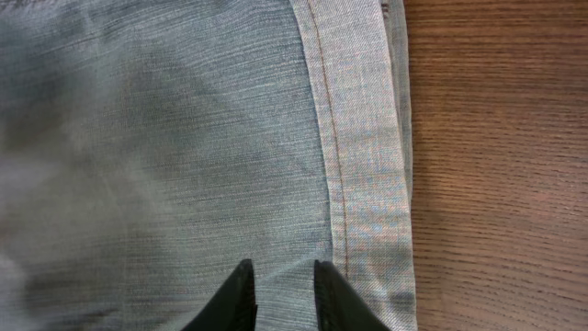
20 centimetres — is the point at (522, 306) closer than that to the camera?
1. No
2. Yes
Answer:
2
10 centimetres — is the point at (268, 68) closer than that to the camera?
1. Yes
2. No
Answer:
2
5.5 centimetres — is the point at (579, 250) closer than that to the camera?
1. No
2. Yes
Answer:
1
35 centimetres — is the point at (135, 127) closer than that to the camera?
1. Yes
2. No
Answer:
1
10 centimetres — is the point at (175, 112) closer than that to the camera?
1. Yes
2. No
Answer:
2
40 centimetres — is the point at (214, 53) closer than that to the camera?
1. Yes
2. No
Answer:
1
